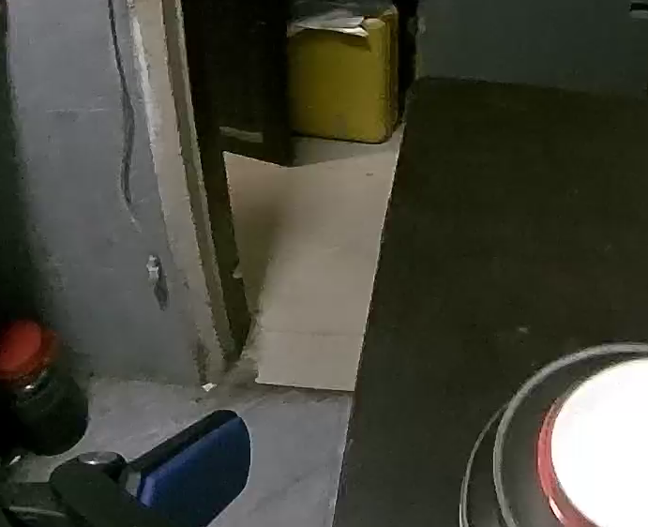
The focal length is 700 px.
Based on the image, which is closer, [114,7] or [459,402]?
[459,402]

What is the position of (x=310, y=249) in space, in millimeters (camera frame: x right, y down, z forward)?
(-30, -30, 1589)

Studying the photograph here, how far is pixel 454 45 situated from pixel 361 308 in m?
0.555

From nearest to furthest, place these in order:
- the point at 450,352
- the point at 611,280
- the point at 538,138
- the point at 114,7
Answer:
the point at 450,352 < the point at 611,280 < the point at 538,138 < the point at 114,7

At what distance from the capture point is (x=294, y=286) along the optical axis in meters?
1.496

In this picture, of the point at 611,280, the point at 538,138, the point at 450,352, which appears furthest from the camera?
the point at 538,138

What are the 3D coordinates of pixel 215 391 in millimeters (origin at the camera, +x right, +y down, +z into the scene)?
(-210, 239, 1305)

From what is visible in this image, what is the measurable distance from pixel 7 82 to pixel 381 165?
108.7 centimetres

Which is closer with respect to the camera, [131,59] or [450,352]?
[450,352]

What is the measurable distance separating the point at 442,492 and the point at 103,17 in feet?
2.580

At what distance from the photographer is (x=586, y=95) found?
0.578 metres

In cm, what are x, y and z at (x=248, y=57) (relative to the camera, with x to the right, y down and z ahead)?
(-20.1, -50.4, 169.4)

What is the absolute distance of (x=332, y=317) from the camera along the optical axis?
1.423 meters

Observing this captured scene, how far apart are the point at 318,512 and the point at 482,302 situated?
0.814 metres

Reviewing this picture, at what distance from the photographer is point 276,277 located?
1.520 metres

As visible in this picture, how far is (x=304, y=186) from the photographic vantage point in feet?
5.829

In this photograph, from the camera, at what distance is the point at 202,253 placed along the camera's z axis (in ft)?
3.689

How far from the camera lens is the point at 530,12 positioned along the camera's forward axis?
3.741 feet

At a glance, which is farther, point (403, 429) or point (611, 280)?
point (611, 280)

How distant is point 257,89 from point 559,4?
0.850 metres

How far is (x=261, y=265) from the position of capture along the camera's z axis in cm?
155.2

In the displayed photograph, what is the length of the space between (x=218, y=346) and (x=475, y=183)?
0.856 m

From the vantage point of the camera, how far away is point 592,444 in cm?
22.3
